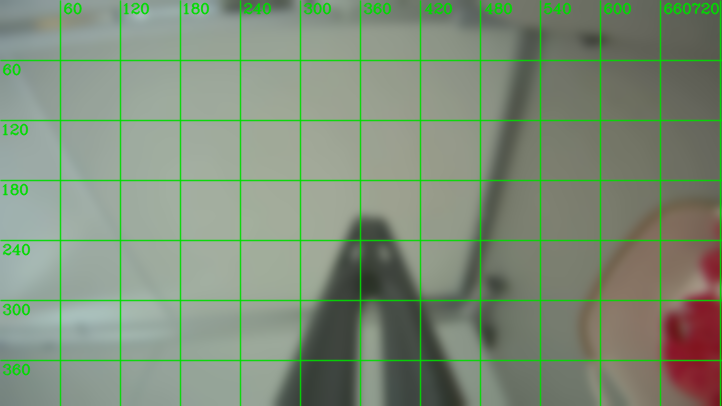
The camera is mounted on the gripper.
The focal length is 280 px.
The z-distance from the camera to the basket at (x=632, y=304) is 0.394 metres.
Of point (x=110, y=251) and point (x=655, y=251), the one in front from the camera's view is point (x=655, y=251).
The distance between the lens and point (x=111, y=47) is 0.598 metres.
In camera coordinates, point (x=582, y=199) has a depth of 0.580 metres.
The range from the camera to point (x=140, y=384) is 0.858 metres.
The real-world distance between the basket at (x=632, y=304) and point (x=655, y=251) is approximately 0.109 metres.
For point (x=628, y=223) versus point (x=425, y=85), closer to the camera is point (x=628, y=223).
